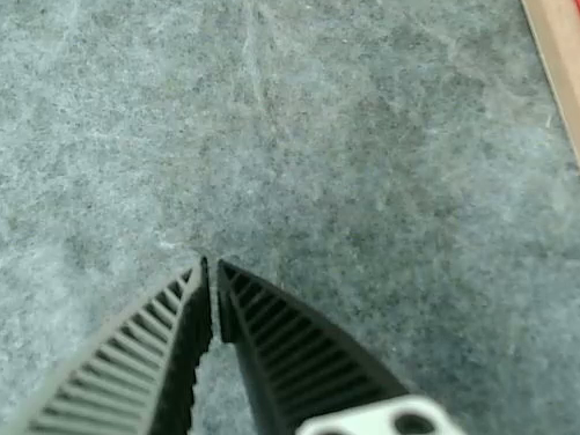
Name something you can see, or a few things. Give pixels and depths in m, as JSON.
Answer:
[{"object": "grey bench", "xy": [244, 91], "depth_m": 0.147}]

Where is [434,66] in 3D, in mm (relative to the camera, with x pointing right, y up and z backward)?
(40, 42, -148)

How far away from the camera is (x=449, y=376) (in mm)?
141

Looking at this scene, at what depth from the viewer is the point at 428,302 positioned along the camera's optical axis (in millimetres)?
143

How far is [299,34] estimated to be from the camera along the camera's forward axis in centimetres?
14.9

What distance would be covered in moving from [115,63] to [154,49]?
12 millimetres

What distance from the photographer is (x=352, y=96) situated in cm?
14.7

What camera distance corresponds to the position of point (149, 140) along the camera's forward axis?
5.70 inches

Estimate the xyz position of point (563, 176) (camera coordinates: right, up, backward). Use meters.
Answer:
(0.072, 0.011, -0.144)

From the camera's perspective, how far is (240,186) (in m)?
0.145

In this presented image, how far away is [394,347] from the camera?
0.141 metres

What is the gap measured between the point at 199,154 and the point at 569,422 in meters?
0.117

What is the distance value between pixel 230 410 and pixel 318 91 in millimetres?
89

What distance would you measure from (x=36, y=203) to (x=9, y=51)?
46 millimetres

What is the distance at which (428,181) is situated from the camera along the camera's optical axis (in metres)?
0.145
